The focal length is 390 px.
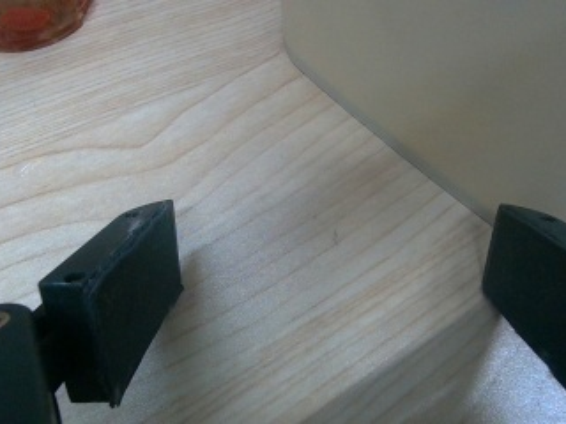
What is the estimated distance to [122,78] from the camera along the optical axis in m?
0.136

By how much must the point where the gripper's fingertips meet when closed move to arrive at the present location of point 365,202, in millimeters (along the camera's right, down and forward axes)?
(10, -10, -2)

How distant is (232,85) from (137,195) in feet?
0.163

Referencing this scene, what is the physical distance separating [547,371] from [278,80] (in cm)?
11.5

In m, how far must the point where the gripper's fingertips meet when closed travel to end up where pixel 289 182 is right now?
0.020

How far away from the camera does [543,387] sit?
0.088 m

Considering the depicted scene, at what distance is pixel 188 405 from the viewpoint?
8.9 centimetres

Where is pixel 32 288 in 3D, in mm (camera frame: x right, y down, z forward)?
(-66, 20, 103)

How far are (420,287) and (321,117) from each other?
0.202 ft

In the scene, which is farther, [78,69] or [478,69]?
[78,69]

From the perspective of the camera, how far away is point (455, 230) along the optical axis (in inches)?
4.20

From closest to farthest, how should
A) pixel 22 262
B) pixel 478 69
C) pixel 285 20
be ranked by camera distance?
1. pixel 478 69
2. pixel 22 262
3. pixel 285 20

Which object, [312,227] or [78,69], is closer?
[312,227]

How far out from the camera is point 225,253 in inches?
4.15

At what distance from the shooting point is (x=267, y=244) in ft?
0.349

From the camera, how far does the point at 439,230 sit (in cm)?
10.7

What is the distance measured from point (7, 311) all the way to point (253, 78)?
0.332 feet

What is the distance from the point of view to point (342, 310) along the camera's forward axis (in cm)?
9.8

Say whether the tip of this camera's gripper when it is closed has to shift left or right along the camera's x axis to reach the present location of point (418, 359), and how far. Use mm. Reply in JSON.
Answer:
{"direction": "right", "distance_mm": 19}

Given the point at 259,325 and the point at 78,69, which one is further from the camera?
the point at 78,69

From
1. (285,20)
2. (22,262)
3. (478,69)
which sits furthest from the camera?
(285,20)

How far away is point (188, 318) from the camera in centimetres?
9.8

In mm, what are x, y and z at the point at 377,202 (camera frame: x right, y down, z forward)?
(28, -3, 111)

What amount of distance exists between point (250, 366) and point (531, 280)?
6.5 centimetres

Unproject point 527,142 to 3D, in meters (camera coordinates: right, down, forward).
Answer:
(0.056, -0.016, 0.085)

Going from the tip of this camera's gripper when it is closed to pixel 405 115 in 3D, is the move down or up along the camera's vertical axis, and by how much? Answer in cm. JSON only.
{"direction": "up", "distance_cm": 3.5}

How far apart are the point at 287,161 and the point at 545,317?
0.251 ft
